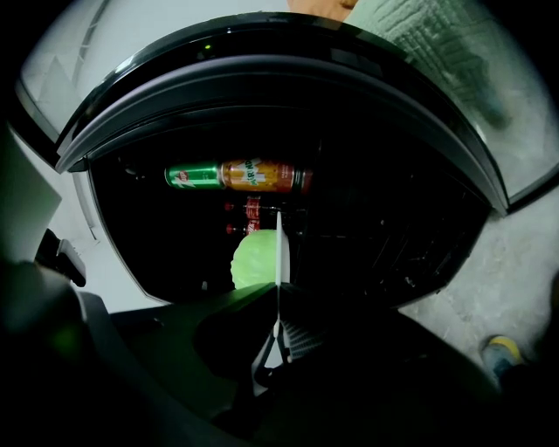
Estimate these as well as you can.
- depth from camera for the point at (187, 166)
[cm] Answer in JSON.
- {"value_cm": 14.8}
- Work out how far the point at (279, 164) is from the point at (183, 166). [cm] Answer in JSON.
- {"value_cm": 12.9}
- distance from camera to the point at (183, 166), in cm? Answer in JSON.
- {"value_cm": 14.8}
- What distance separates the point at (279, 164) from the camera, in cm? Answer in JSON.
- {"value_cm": 14.7}
